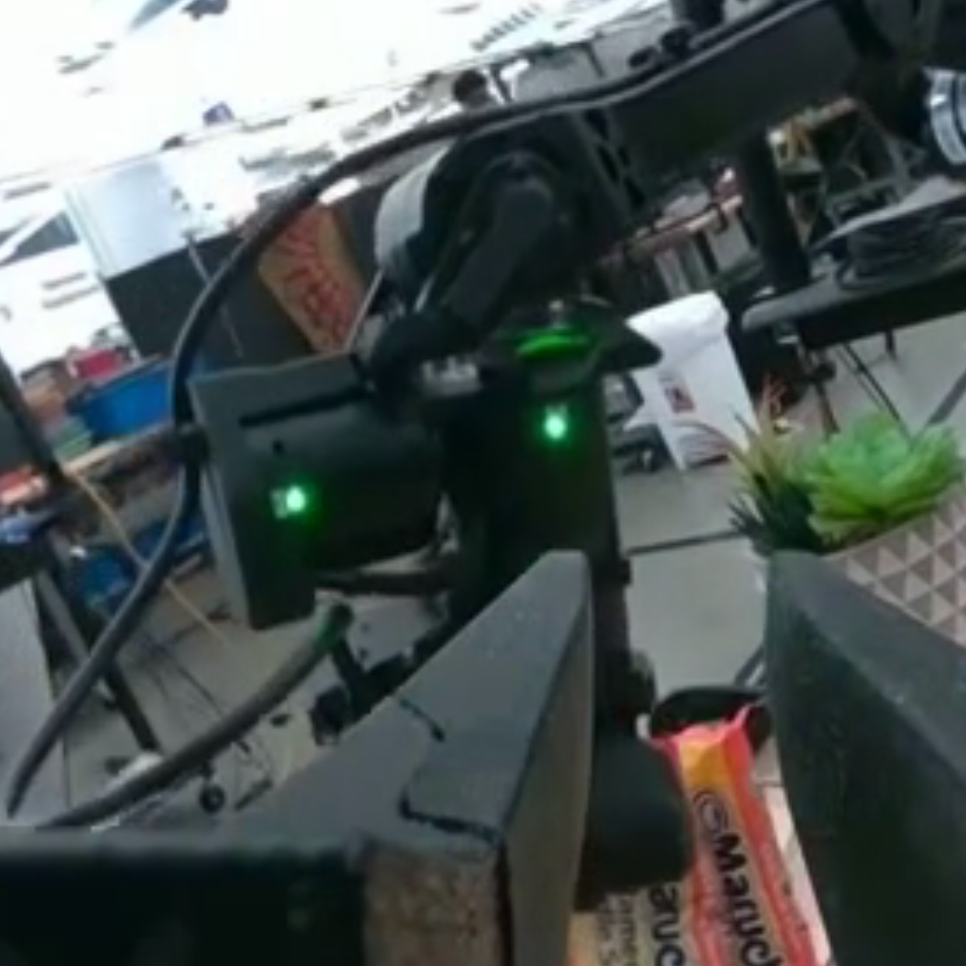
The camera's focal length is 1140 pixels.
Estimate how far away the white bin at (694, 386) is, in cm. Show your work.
Physical size ≈ 63.0 cm
Edge pixels: (666, 305), (709, 461)
Size in the image = √((709 - 666)² + (461 - 305)²) = 162 px
Depth = focal length · physical size / size in the image = 1140 · 63.0 / 162 = 443.3 cm
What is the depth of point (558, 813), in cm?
7.9
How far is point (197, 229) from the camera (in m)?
4.781
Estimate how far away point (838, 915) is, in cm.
8.6
